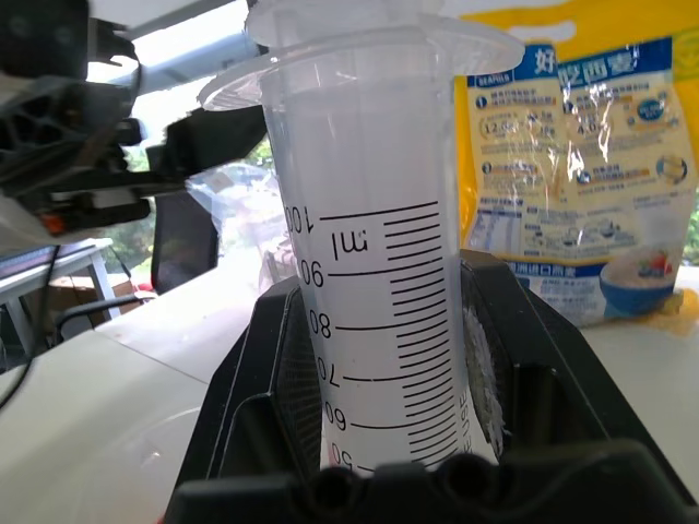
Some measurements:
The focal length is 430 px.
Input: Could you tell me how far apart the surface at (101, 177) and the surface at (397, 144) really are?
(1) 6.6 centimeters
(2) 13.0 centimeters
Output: (2)
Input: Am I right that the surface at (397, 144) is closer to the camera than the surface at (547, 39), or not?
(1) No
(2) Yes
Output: (2)
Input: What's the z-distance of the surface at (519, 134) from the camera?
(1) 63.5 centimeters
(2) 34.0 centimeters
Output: (2)
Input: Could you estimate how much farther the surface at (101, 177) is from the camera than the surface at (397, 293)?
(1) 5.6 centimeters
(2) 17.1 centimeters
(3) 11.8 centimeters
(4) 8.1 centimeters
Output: (4)
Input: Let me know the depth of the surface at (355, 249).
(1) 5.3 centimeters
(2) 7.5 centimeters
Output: (2)
